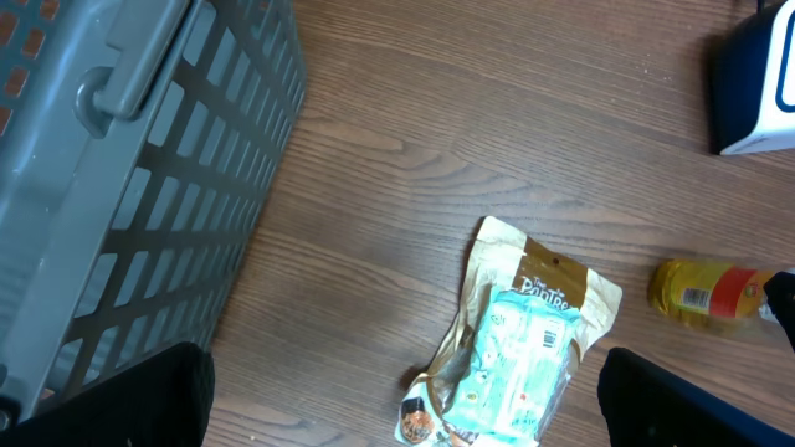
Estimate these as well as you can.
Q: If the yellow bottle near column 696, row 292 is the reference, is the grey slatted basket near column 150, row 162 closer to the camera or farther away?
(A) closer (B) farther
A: A
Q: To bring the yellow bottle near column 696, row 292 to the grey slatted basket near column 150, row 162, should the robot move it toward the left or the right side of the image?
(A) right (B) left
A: B
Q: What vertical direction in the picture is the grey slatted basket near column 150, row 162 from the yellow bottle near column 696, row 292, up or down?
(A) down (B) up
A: B
